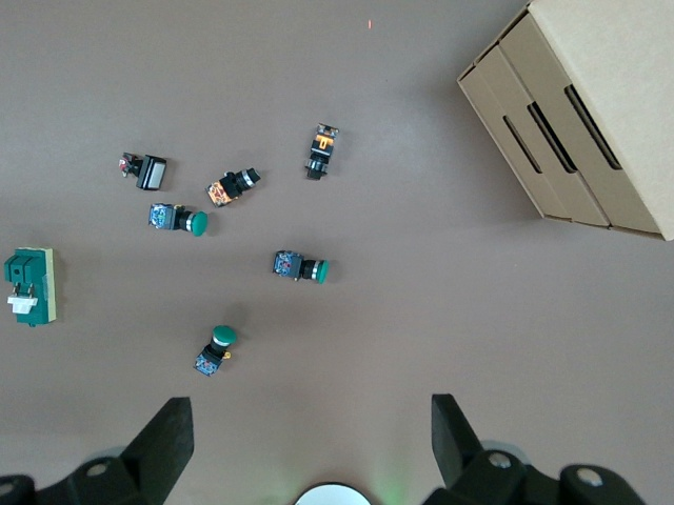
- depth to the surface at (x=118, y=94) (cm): 60.2
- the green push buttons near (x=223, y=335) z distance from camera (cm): 63.6
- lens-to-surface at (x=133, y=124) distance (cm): 60.9
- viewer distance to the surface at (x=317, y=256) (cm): 63.2
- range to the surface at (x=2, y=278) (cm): 66.2
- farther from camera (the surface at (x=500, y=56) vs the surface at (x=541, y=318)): surface at (x=541, y=318)
